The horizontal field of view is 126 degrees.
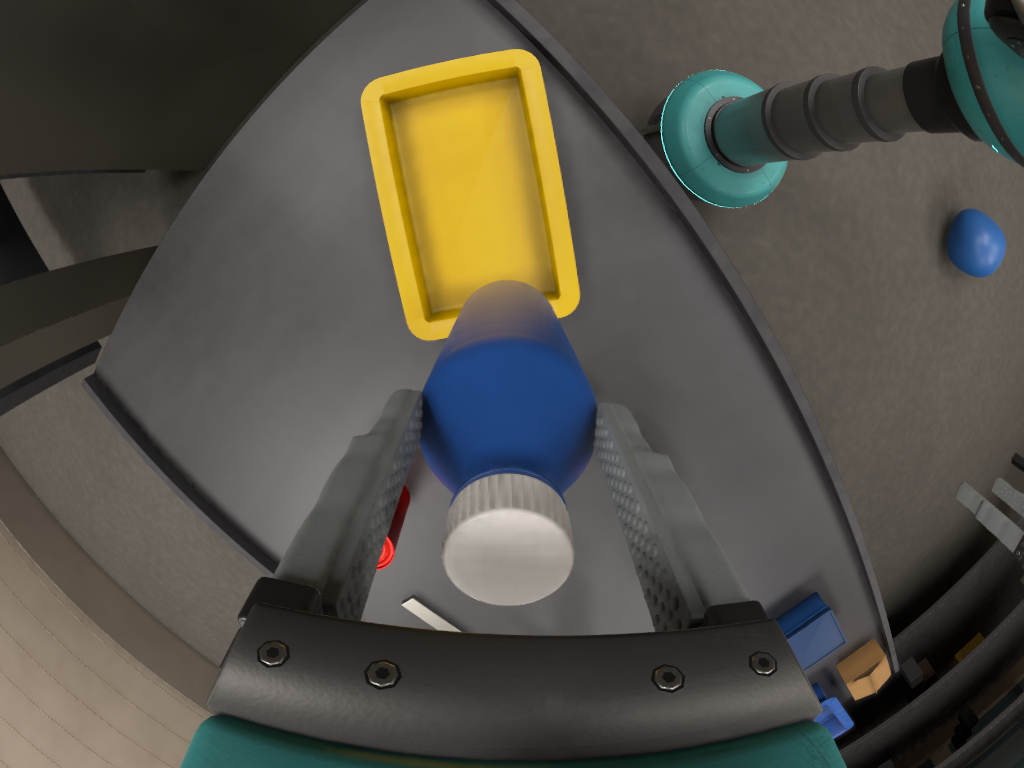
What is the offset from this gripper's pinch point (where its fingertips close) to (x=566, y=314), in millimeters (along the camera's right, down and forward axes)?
(68, -97, 394)

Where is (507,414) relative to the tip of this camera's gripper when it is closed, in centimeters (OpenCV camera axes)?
(0.0, -0.3, -2.9)

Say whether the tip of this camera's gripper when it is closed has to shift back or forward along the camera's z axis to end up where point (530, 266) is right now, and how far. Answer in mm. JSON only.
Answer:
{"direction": "forward", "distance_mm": 416}

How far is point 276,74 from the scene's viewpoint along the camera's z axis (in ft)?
3.689

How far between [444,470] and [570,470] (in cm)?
4.1

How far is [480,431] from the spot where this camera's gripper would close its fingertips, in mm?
32

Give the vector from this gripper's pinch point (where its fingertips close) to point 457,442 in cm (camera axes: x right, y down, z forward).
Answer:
(-1.6, 0.6, -2.8)

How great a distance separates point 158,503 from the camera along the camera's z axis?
69.62 inches

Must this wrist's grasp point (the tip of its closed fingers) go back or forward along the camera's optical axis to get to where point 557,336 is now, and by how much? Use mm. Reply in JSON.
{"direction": "forward", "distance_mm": 24}

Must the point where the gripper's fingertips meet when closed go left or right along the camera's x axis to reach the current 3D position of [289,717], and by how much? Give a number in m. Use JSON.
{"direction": "left", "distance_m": 0.025}

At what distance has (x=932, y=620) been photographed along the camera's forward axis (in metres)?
1.742

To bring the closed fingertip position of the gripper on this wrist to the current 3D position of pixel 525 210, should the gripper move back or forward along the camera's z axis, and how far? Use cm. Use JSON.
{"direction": "forward", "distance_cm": 39.0}

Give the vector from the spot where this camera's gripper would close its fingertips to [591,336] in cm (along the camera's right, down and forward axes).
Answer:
(10.9, -7.7, 45.6)

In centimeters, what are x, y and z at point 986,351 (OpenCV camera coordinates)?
(249.6, -17.1, 151.9)

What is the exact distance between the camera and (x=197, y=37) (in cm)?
70.7

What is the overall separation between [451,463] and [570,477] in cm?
4.0

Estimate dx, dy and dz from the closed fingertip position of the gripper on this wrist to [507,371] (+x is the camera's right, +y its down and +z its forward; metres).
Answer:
(0.000, -0.016, -0.018)

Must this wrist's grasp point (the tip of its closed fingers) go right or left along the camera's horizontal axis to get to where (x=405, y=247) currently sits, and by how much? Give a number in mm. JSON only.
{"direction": "left", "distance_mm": 126}

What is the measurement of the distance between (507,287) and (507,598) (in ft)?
0.667

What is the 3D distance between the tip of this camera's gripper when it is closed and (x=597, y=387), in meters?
0.498
